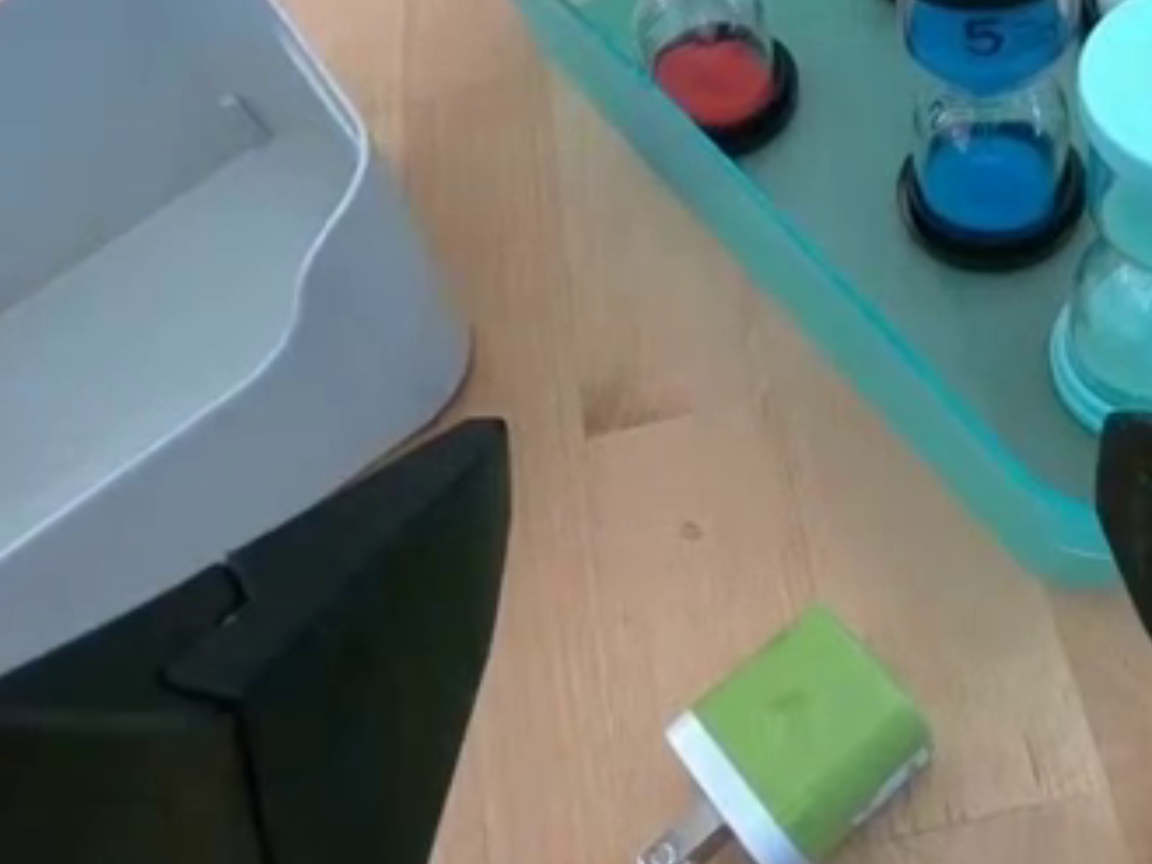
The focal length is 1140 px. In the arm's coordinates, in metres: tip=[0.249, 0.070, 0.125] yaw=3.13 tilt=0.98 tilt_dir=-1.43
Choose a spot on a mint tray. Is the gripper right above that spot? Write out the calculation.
Mint tray: at (803, 250)
Where the gripper would land: (914, 737)
Error right in the image ≈ -0.011 m
Error up in the image ≈ 0.083 m
Image right, in the arm's axes = (cos(yaw), sin(yaw)) = (cos(3.13), sin(3.13)) = (-1.000, 0.012)
Image up, in the arm's axes = (-sin(yaw), cos(yaw)) = (-0.012, -1.000)
Move = error right × image right + error up × image up = -0.011 × (-1.000, 0.012) + 0.083 × (-0.012, -1.000) = (0.010, -0.083) m
New position = tip + move = (0.249, 0.070) + (0.010, -0.083) = (0.259, -0.013) m
Distance to move = √(0.010² + (-0.083)²) = 0.084 m
Lined up (within 0.02 m)? 0.084 ≥ 0.02, so no
